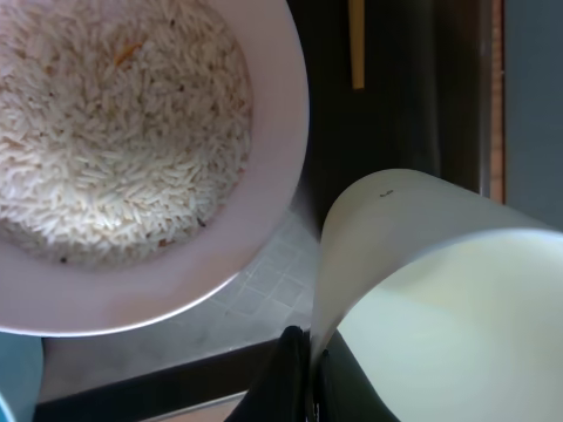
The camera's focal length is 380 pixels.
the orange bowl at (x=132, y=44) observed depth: Not visible.
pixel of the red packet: No red packet visible.
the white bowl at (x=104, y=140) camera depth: 0.122m.
